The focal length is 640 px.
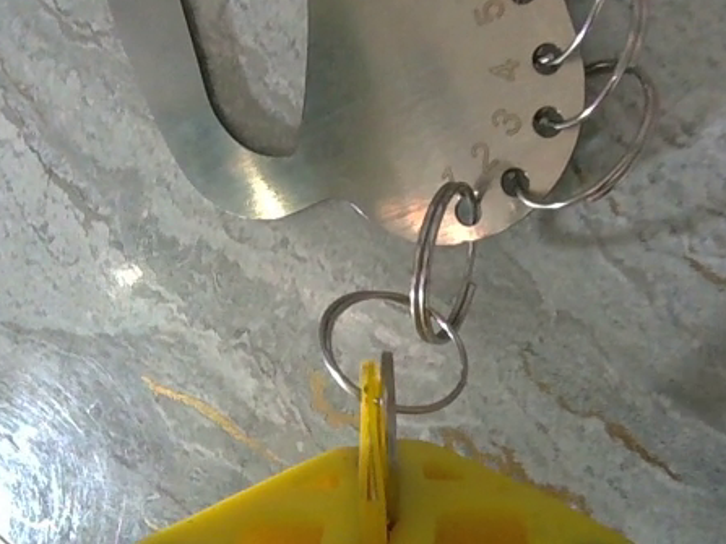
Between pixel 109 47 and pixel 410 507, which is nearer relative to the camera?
pixel 410 507

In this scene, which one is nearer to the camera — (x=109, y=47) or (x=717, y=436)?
(x=717, y=436)

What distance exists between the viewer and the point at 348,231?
0.110 metres

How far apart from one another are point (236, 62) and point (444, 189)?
48mm

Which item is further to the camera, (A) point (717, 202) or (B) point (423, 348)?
(B) point (423, 348)

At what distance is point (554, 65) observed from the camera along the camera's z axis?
90 mm

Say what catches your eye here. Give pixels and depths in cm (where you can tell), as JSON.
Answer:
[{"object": "keyring", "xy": [421, 284]}, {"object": "key", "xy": [372, 421], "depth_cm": 7.5}]

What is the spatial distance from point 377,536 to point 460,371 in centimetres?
4.2

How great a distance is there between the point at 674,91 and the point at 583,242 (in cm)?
2.4

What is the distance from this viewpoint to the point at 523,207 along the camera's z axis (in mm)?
95

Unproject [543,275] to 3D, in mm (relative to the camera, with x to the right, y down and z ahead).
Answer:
(28, 0, 97)

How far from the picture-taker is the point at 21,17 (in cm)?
13.9

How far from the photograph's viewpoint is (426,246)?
99 mm

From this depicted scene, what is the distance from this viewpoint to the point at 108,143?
13.2 cm

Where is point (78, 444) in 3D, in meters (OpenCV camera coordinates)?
(-0.065, 0.039, 0.147)

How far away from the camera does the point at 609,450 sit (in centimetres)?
9.6

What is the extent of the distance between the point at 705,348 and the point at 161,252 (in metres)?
0.099

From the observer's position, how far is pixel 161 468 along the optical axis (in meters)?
0.137
